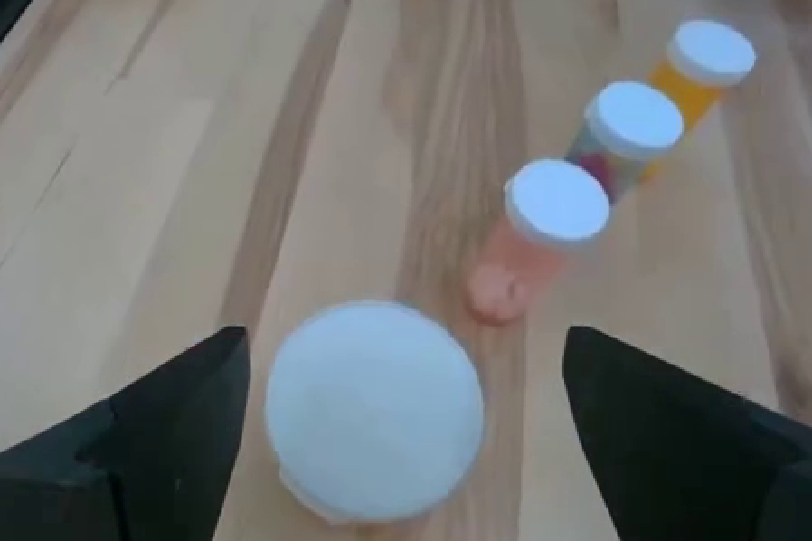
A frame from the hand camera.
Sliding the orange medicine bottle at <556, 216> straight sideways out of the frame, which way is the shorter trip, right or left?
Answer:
right
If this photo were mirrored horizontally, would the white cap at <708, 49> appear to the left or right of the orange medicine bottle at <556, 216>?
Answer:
left
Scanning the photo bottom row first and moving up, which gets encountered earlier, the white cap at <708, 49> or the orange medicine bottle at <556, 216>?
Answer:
the orange medicine bottle
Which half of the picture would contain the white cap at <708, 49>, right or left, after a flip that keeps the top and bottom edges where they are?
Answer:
left
